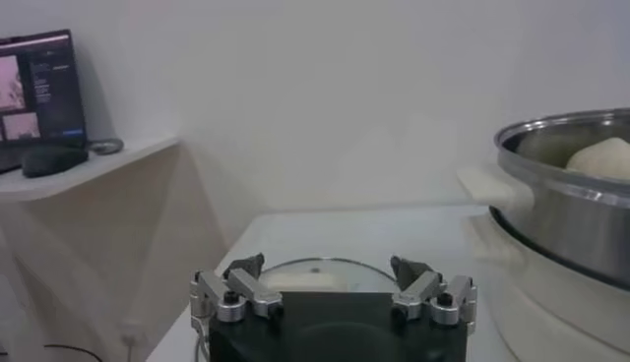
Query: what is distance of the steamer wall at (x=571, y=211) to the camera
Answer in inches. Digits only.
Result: 8.7
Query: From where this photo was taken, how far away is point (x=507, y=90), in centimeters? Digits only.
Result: 62.2
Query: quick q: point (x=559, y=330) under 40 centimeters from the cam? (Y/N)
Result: Y
